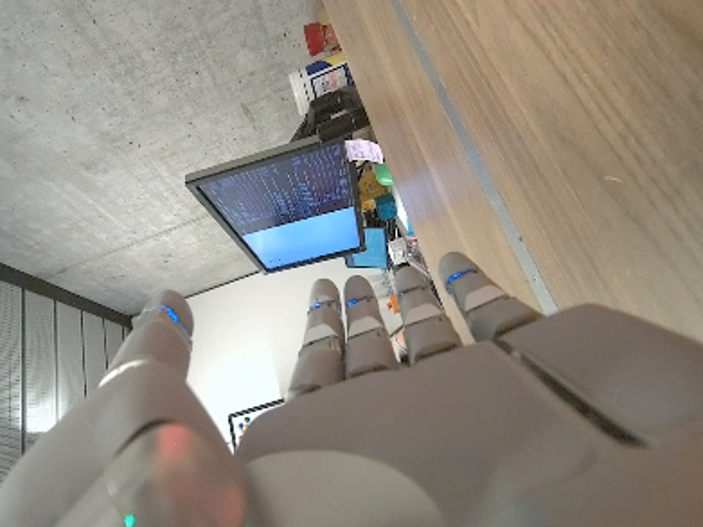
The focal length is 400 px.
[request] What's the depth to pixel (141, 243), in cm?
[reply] 178.4 cm
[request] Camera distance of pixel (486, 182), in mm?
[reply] 318 mm
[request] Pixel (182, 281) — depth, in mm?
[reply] 2277 mm
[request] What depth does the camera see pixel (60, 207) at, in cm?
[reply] 139.2 cm
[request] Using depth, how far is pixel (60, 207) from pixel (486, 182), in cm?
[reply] 165.6 cm
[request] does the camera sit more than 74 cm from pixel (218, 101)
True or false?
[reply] True
